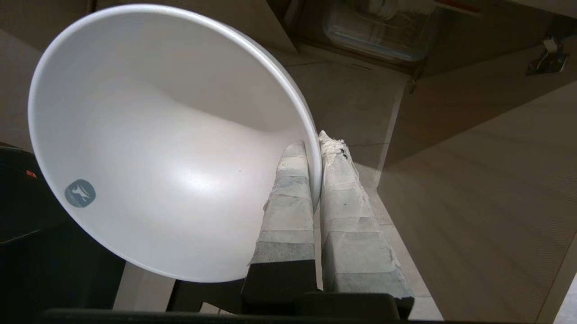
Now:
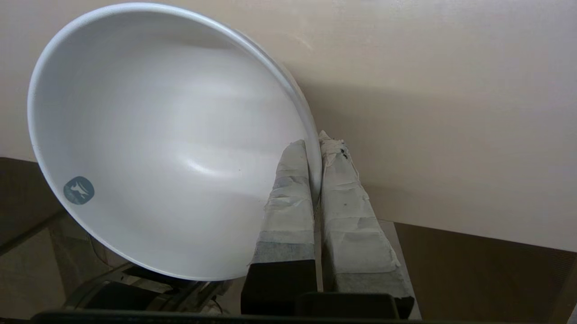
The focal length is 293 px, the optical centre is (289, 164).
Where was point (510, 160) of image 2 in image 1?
out of view
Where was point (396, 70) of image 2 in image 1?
out of view
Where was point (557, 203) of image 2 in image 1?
out of view
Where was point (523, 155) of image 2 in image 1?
out of view
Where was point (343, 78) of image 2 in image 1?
out of view
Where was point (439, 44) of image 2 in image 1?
out of view
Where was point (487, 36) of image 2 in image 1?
out of view
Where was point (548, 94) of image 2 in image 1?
out of view
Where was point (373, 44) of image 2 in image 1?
out of view
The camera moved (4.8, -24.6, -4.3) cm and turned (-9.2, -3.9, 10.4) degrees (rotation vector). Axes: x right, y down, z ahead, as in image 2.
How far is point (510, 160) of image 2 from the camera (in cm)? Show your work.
In image 1: out of view, so can't triangulate
Depth by eye ≈ 18.0 cm
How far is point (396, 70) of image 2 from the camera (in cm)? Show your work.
In image 1: out of view, so can't triangulate
Depth by eye ≈ 17.2 cm
